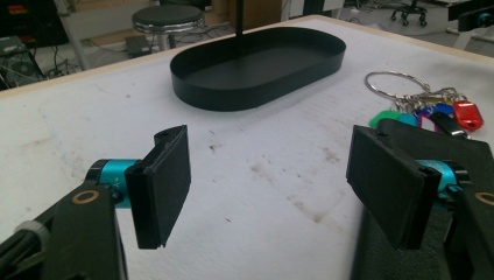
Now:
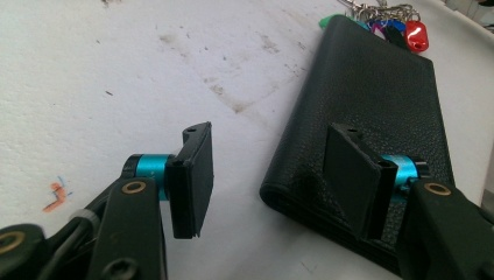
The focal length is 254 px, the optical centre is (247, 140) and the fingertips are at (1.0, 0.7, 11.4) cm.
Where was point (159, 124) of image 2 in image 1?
[263, 240]
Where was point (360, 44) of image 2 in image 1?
[410, 142]
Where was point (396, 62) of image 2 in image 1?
[449, 152]
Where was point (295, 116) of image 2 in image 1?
[364, 216]
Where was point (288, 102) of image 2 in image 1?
[356, 206]
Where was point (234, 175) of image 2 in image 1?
[324, 277]
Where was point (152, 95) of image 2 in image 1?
[255, 217]
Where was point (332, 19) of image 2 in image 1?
[379, 123]
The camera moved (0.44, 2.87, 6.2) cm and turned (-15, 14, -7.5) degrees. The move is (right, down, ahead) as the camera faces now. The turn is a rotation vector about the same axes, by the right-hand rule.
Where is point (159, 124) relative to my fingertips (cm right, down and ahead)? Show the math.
Match in image 1: (263, 240)
Lens distortion: small
With the camera's turn undone = (263, 240) rotated by (15, -14, 7.5) degrees = (193, 167)
Disparity in y = 167 - 124 = 43 px
Pixels from centre = 167 - 140 = 27 px
Depth = (focal length · move down - pixels from centre · move ahead) / disparity = (254 · 2.87 - 27 · 6.2) / 43 = (728.98 - 167.4) / 43 = 561.58 / 43 = 13.1 cm
Right of the camera = (x - centre x) · depth / focal length = (159 - 247) · 13.1 / 254 = -4.5 cm
Down from the camera = (y - centre y) · depth / focal length = (124 - 140) · 13.1 / 254 = -0.8 cm
Offset = (right, down, depth) - fingertips = (-4.5, -0.8, 13.1) - (1.0, 0.7, 11.4) = (-5.5, -1.5, 1.7) cm
Between the fingers? no
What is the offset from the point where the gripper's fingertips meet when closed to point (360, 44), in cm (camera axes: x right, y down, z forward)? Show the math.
Match in image 1: (410, 142)
Lens distortion: small
With the camera's turn undone = (410, 142) rotated by (15, -14, 7.5) degrees = (338, 93)
Disparity in y = 93 - 44 = 49 px
Pixels from centre = 93 - 140 = -47 px
Depth = (focal length · move down - pixels from centre · move ahead) / disparity = (254 · 2.87 - (-47) · 6.2) / 49 = (728.98 - (-291.4)) / 49 = 1020.38 / 49 = 20.8 cm
Right of the camera ≈ 9.4 cm
Down from the camera ≈ -7.9 cm
Offset = (right, down, depth) - fingertips = (9.4, -7.9, 20.8) - (1.0, 0.7, 11.4) = (8.4, -8.6, 9.4) cm
Between the fingers? no
